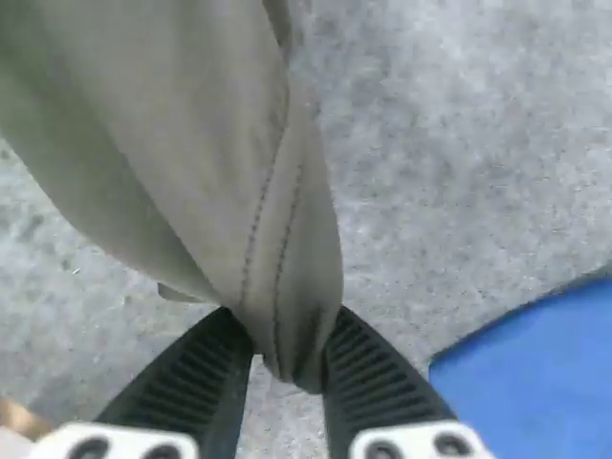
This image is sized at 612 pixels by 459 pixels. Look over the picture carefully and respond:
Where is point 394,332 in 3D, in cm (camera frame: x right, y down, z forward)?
(5.4, 6.2, 25.6)

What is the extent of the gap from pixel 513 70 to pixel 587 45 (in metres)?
0.042

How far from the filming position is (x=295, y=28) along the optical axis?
7.88 inches

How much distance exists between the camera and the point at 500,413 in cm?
25.6

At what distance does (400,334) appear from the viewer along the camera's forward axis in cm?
25.7

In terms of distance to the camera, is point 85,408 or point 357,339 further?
point 85,408

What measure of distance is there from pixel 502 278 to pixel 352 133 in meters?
0.127

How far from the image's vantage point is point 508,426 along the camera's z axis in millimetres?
257

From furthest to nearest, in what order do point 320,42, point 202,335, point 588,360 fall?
point 588,360
point 320,42
point 202,335

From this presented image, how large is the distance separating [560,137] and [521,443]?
17.8 centimetres

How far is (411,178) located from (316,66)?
0.249 ft

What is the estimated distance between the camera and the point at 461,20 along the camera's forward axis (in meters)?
0.210

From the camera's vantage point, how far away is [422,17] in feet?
0.680

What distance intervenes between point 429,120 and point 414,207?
4.6 cm

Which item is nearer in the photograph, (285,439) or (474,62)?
(474,62)

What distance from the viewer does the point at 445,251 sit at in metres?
0.246

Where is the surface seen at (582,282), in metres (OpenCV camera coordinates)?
(0.171, 0.034, 0.265)

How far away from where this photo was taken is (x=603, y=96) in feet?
0.759

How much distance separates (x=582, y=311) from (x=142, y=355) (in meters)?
0.250

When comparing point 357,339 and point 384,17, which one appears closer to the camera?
point 357,339

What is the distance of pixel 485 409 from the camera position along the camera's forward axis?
0.257 m

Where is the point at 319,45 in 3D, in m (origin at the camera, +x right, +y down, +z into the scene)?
(0.008, -0.084, 0.204)

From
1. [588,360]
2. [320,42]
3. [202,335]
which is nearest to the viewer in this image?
[202,335]
